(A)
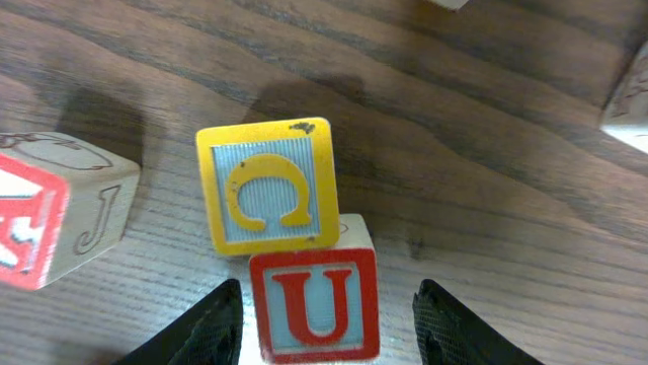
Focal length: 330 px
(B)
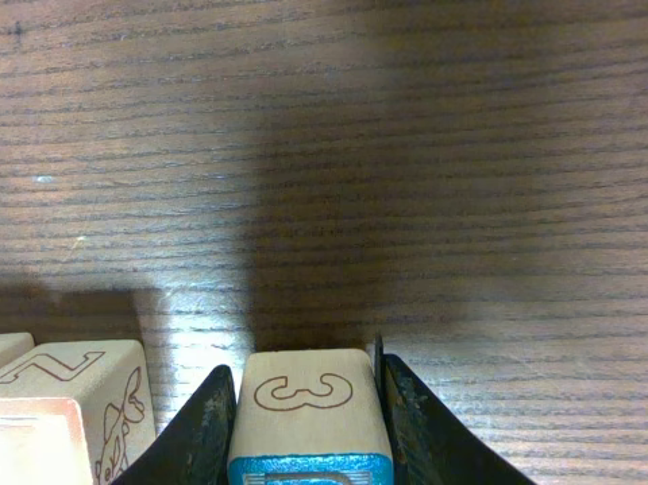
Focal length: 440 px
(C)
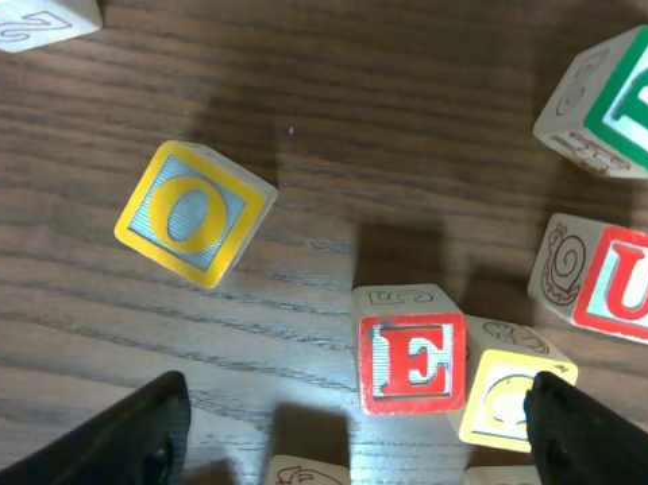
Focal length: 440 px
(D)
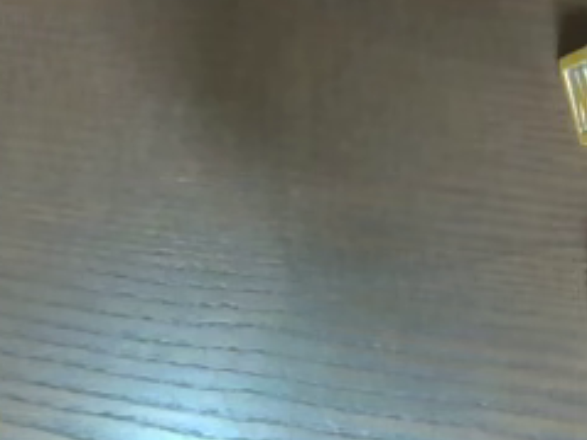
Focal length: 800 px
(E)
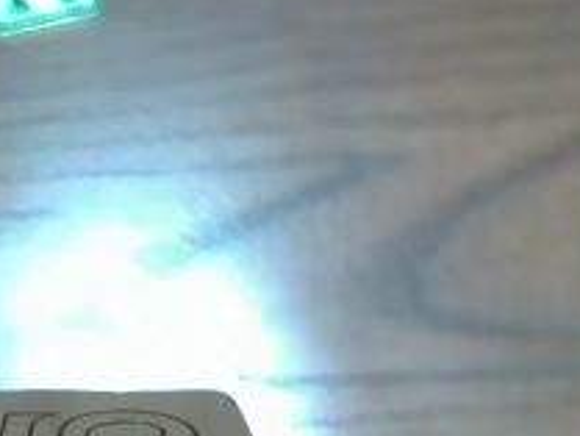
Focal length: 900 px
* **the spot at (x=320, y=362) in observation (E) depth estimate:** 29.3cm
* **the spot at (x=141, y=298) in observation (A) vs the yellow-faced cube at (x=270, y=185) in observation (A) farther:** The spot at (x=141, y=298) in observation (A)
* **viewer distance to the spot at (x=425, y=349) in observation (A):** 8.4cm
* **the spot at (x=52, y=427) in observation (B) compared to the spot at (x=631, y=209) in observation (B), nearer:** The spot at (x=52, y=427) in observation (B)
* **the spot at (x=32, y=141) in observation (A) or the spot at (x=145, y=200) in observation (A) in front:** The spot at (x=32, y=141) in observation (A)
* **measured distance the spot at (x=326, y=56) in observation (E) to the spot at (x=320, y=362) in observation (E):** 9.6cm
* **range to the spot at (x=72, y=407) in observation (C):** 15.6cm
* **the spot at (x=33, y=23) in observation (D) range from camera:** 26.1cm
